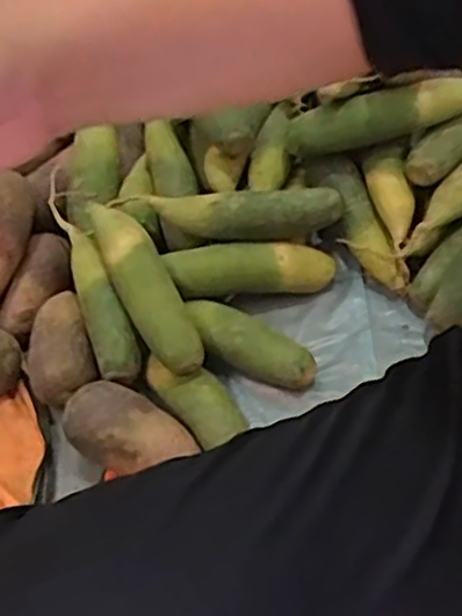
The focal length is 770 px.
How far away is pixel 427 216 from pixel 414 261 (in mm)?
55

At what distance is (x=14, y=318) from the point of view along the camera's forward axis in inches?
35.25

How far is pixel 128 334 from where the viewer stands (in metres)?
0.824

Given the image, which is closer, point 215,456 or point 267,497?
point 267,497

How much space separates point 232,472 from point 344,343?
0.543m

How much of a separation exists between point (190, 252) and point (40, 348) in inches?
7.68

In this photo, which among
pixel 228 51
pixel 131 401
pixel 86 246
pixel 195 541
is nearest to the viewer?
pixel 195 541

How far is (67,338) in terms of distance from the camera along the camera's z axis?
84.3 centimetres

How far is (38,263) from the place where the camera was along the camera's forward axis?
2.994 ft

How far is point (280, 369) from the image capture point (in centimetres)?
80.5

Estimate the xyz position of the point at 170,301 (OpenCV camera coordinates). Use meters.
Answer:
(-0.062, -0.007, 0.802)

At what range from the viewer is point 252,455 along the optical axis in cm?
35.4

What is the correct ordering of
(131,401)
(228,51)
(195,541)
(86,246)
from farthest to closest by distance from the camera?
(86,246) → (131,401) → (228,51) → (195,541)

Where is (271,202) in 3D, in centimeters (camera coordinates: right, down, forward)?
(4.5, -11.7, 86.7)

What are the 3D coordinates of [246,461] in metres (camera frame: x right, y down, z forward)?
(0.007, 0.070, 0.348)

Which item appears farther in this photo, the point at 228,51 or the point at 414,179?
the point at 414,179

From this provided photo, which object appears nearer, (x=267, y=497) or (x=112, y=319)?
(x=267, y=497)

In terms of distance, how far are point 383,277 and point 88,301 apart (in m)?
0.335

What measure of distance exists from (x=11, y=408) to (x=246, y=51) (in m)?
0.612

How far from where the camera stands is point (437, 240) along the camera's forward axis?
0.878 metres

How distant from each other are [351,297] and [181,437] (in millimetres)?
275

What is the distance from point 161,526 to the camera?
31.4cm

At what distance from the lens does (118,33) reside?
0.304 metres
